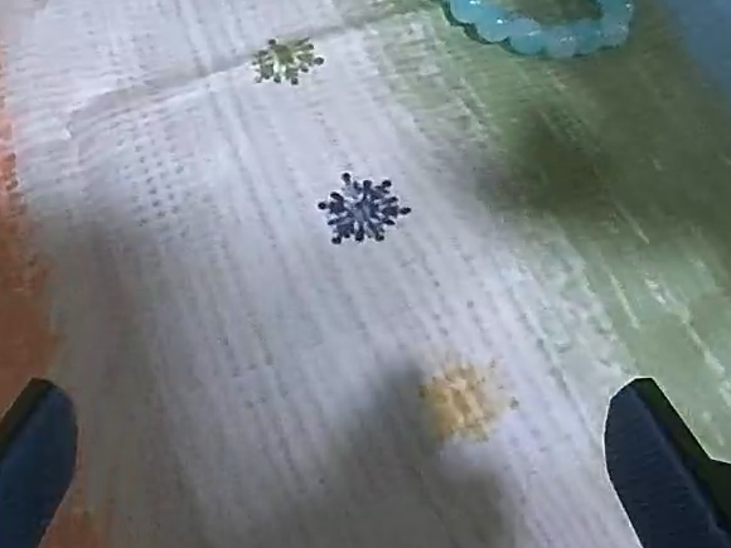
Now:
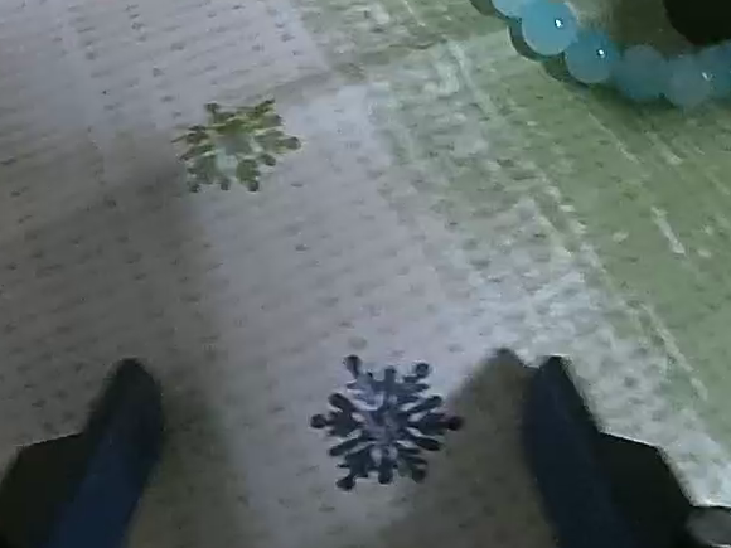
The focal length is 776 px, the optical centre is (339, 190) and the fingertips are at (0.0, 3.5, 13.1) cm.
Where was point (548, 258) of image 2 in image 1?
[468, 129]
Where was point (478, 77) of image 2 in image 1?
[437, 31]
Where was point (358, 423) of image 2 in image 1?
[347, 208]
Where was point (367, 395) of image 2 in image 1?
[353, 194]
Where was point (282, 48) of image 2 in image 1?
[316, 11]
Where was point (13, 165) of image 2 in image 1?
[147, 68]
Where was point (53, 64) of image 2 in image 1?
[174, 14]
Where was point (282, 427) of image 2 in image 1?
[303, 208]
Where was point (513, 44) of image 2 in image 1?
[446, 16]
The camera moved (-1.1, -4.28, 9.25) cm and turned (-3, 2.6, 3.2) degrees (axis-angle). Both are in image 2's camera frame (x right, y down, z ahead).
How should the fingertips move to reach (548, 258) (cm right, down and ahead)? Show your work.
Match in image 1: (468, 129)
Lens distortion: small
With the camera's turn undone = (468, 129) rotated by (3, -2.6, -3.2) degrees = (428, 82)
Disparity in y = 82 - 258 = -176 px
Pixels from centre = 82 - 190 = -108 px
Depth = (focal length × move down - pixels from centre × move ahead) / disparity = (776 × (-4.28) - (-108) × 9.25) / (-176) = (-3321.28 - (-999)) / (-176) = -2322.28 / (-176) = 13.2 cm
Right of the camera ≈ 3.7 cm
Down from the camera ≈ 1.2 cm
Offset = (right, down, depth) - fingertips = (3.7, 1.2, 13.2) - (0.0, 3.5, 13.1) = (3.7, -2.3, 0.1) cm
Between the fingers? no
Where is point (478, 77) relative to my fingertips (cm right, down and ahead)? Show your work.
Match in image 1: (437, 31)
Lens distortion: small
With the camera's turn undone = (437, 31) rotated by (3, -2.6, -3.2) degrees = (392, -15)
Disparity in y = -15 - 77 = -92 px
Pixels from centre = -15 - 190 = -205 px
Depth = (focal length × move down - pixels from centre × move ahead) / disparity = (776 × (-4.28) - (-205) × 9.25) / (-92) = (-3321.28 - (-1896.25)) / (-92) = -1425.03 / (-92) = 15.5 cm
Right of the camera = (x - centre x) × depth / focal length = (478 - 339) × 15.5 / 776 = 2.8 cm
Down from the camera = (y - centre y) × depth / focal length = (77 - 190) × 15.5 / 776 = -2.3 cm
Offset = (right, down, depth) - fingertips = (2.8, -2.3, 15.5) - (0.0, 3.5, 13.1) = (2.8, -5.8, 2.4) cm
Between the fingers? no
